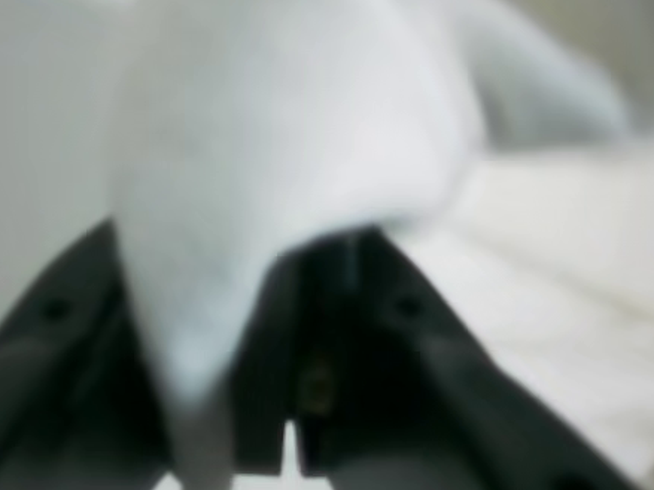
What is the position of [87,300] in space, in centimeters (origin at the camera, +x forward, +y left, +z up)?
(8.8, 2.7, -0.6)

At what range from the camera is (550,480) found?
0.07 meters

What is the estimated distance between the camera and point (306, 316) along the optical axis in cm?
10.0

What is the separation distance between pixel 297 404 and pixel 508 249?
19.8cm

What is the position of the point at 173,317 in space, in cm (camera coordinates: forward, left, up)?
(9.3, 1.8, -0.8)

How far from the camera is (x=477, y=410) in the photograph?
0.245 ft

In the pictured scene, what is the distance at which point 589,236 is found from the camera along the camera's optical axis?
11.68 inches

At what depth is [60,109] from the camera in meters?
0.30

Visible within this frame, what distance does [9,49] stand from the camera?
0.31 meters

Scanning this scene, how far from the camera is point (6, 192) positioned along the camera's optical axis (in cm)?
28.1

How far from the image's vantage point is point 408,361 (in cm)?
8.2

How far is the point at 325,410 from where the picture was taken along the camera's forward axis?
102 mm

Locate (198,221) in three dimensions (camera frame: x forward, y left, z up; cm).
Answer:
(9.7, 1.6, 0.3)
